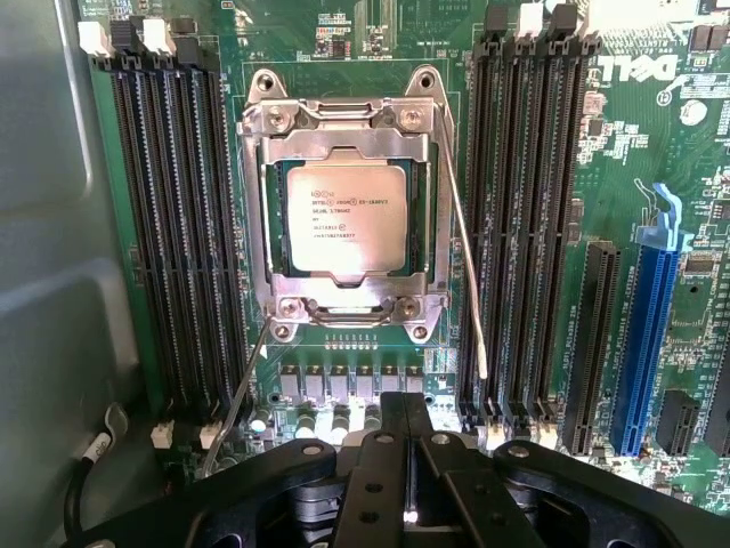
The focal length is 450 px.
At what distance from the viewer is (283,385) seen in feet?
0.60

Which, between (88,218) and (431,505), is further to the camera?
(88,218)

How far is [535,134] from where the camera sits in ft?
0.50

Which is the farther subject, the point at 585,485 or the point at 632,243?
the point at 632,243

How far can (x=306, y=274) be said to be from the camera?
6.63 inches

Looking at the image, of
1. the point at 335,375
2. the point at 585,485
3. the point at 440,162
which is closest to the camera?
the point at 585,485

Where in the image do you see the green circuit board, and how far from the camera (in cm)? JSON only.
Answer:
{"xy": [673, 171], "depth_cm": 16.0}

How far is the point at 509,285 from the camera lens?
0.17 metres

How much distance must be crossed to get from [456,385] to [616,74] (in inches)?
5.03

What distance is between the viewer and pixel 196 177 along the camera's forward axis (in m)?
0.16

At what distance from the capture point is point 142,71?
148 millimetres

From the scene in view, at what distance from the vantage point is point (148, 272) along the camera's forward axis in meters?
0.17

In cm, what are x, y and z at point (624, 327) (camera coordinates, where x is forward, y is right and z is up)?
(17.8, 10.4, -1.9)

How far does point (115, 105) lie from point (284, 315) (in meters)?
0.10

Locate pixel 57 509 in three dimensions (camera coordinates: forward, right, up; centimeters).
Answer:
(15.3, -10.6, -8.0)

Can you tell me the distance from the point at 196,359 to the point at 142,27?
12.4 cm

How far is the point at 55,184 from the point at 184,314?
2.52 inches

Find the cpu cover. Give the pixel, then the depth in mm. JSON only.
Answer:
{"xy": [257, 194], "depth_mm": 164}

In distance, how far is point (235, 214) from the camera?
0.556ft
